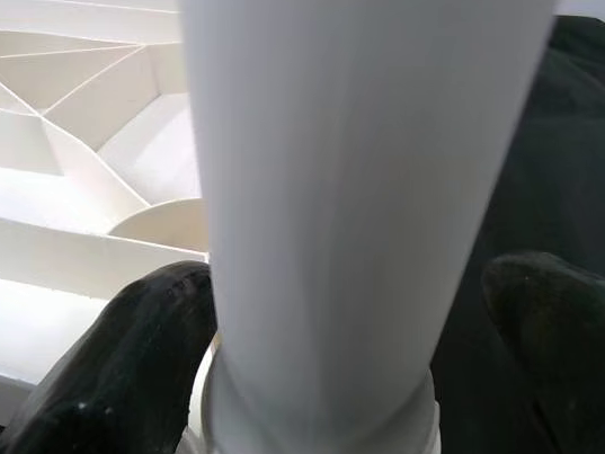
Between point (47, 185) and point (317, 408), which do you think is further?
point (47, 185)

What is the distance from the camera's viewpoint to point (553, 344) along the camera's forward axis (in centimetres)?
7.3

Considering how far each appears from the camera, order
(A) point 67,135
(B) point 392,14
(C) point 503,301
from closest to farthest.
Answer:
(B) point 392,14 < (C) point 503,301 < (A) point 67,135

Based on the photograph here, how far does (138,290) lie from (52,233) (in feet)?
0.281

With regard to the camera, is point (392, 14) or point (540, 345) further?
point (540, 345)

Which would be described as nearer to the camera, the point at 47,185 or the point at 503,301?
the point at 503,301

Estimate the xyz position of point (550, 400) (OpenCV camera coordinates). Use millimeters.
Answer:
(40, 28, 72)

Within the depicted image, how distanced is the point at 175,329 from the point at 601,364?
0.063m

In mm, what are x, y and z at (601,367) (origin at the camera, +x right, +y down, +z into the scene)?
(43, 20, 63)

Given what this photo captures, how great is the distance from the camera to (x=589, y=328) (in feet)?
0.218

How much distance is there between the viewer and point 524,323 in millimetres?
82

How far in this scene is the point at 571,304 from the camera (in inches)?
2.81

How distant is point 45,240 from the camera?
5.76 inches

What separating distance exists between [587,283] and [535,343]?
0.014 m

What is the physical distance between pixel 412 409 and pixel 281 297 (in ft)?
0.116

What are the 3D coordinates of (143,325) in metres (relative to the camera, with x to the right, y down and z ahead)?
(-0.023, 0.014, 0.067)

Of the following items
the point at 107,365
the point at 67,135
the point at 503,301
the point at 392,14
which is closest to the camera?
the point at 392,14

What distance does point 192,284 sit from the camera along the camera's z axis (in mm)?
81

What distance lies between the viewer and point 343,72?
0.041 m

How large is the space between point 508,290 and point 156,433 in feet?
0.221

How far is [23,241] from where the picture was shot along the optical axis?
150 millimetres

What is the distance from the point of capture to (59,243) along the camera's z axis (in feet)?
0.478
